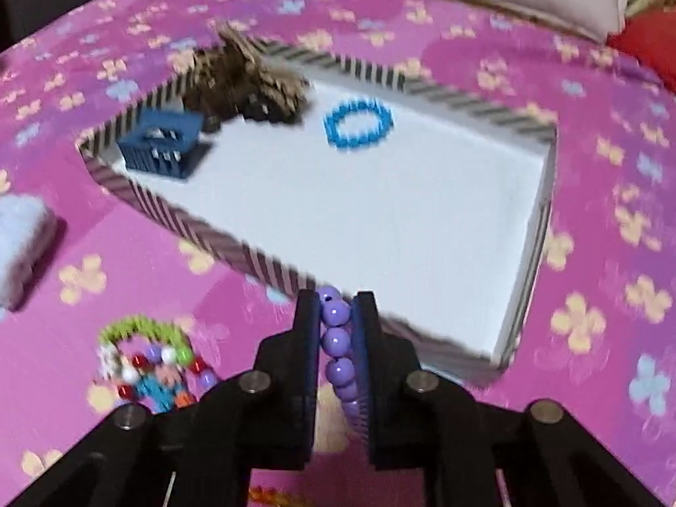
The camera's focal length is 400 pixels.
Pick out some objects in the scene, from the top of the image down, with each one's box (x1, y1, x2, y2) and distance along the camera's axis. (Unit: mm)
- white striped tray: [78, 40, 556, 383], 175 mm
- blue beaded bracelet: [324, 99, 394, 150], 351 mm
- colorful beaded bracelet: [98, 315, 219, 413], 187 mm

